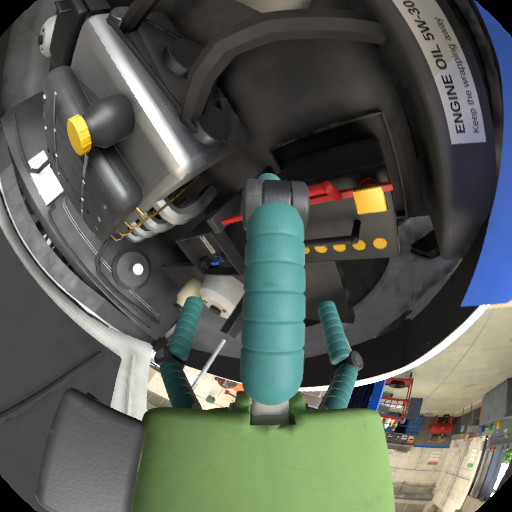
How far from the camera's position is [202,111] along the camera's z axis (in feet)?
0.844

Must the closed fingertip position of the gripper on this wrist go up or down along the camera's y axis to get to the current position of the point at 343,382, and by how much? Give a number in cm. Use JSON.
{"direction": "down", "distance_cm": 5.5}

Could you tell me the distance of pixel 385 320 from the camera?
1.789 feet

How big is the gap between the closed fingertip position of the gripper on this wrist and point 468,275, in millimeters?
247

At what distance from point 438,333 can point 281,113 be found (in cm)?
46.8

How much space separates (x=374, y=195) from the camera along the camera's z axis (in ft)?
0.566

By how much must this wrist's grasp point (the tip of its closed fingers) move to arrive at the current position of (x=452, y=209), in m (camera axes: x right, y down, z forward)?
(0.218, -0.065, 0.018)

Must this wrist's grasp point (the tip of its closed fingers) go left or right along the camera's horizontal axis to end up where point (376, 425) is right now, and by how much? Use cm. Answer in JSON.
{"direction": "right", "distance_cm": 2.6}

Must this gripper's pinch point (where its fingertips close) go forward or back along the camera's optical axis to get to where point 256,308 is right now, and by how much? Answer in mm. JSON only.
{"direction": "back", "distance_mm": 92}

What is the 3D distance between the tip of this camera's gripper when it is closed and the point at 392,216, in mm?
185

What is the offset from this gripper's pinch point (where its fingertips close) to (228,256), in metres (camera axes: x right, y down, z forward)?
(-0.069, -0.011, 0.343)

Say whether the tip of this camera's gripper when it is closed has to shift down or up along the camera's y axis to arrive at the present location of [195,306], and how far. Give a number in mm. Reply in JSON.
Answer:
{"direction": "down", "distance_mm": 23}

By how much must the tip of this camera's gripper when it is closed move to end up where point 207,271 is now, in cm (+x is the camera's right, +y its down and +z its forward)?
(-15.4, 3.6, 48.5)

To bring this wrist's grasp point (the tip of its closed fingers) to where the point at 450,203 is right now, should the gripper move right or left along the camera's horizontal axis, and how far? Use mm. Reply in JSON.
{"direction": "right", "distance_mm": 213}

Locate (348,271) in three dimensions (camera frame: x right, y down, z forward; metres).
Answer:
(0.310, 0.052, 0.632)

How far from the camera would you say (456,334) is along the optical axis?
0.501ft

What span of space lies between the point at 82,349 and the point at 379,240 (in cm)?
91.4

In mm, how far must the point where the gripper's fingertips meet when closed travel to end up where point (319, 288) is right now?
386

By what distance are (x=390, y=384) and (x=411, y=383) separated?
18.81 inches

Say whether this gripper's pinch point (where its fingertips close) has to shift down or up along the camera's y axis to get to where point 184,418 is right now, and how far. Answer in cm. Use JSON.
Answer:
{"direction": "down", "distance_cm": 2.2}
